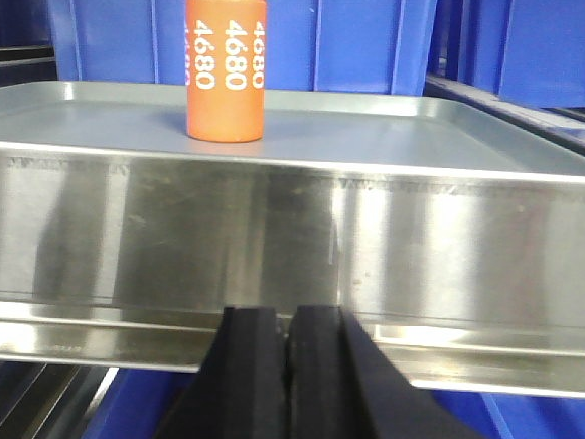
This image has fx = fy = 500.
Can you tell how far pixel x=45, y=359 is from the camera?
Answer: 227 mm
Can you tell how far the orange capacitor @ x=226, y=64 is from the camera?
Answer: 268 mm
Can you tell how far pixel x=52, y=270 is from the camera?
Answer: 212 mm
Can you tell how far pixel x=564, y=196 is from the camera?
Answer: 197 mm
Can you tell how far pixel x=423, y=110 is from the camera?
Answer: 420 mm
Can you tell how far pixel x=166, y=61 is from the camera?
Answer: 431 mm
